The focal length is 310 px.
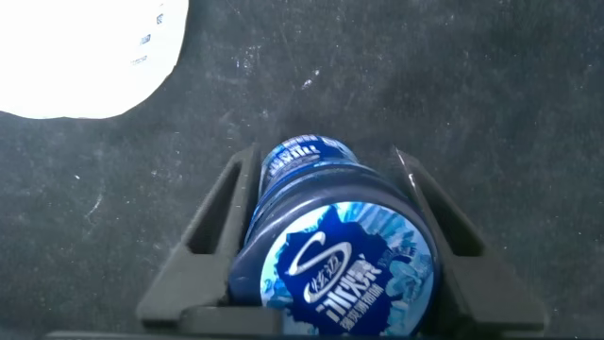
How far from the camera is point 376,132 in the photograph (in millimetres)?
140

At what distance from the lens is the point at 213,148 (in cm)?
14.5

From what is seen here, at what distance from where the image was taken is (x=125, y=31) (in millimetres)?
125

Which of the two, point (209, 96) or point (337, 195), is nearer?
point (337, 195)

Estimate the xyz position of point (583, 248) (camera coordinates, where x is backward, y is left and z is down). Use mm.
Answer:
(-149, -140, 37)

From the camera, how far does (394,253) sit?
79 mm

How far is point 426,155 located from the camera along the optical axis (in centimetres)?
14.1

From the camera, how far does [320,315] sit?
0.08 m

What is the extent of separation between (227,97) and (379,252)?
0.10 metres

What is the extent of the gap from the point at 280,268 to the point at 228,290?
16 millimetres

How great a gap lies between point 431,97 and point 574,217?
92 millimetres

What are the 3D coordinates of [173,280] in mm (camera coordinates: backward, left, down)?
(-81, 34, 29)

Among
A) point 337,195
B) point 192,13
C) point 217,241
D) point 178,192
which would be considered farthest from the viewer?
point 178,192

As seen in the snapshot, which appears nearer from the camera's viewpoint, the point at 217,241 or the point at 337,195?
the point at 337,195

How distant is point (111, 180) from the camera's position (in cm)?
15.1

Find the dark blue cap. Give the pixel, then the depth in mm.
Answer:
(330, 255), 78 mm

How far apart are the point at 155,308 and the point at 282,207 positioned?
0.04 meters

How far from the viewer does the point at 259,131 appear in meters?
0.14
